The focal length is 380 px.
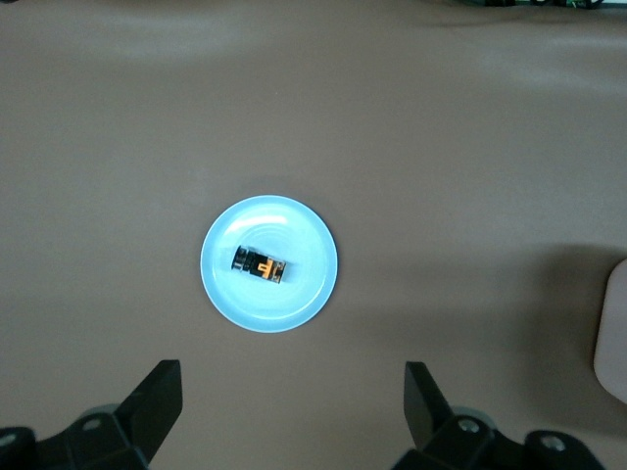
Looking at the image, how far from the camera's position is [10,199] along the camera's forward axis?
539 millimetres

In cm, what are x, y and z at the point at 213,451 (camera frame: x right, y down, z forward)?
(-14.7, 30.2, 53.5)

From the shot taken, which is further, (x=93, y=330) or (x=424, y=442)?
(x=93, y=330)

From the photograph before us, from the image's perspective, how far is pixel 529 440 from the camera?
3.86 inches

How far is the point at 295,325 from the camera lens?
1.687ft

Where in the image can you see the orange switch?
(261,264)

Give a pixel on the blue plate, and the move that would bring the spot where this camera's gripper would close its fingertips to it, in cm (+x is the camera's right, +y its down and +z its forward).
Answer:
[265,305], offset (-6.1, 3.0, 36.2)

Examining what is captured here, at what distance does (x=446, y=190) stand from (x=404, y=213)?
0.07 metres

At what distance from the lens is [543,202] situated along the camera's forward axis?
0.52 meters

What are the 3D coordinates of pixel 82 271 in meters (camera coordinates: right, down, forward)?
(-0.334, 0.046, 0.537)

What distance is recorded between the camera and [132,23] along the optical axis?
1.748 feet

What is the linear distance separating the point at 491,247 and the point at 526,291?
3.08 inches

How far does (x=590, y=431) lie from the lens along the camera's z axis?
52.1 centimetres

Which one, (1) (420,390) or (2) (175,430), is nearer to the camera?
(1) (420,390)

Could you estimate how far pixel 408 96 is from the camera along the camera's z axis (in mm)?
523

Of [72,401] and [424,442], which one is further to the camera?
[72,401]

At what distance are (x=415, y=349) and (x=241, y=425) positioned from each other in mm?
268

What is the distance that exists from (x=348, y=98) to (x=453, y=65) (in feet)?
0.50

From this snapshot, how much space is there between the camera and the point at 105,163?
21.07 inches
